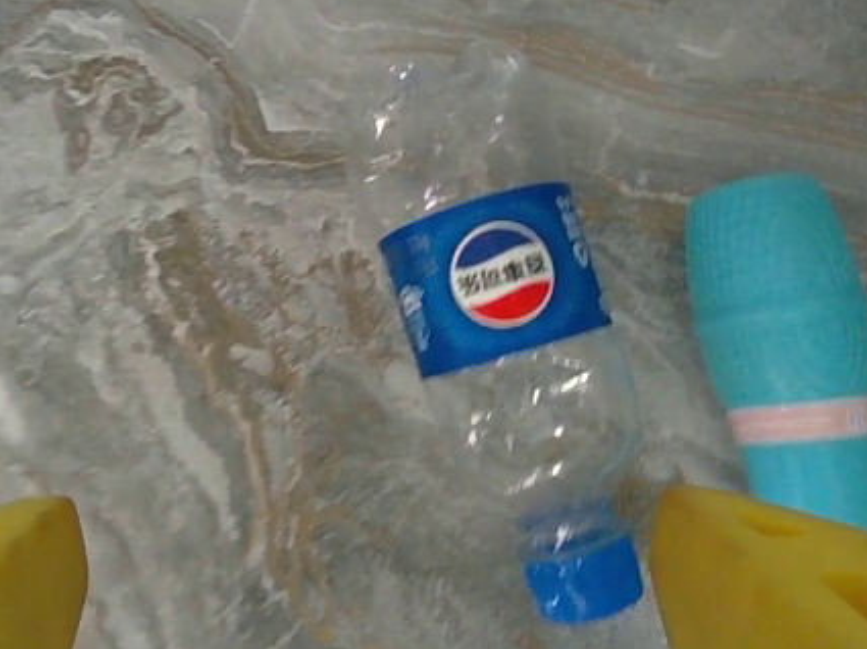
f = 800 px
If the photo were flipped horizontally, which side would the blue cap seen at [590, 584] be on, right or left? left
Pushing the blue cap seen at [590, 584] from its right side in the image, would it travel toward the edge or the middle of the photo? the middle
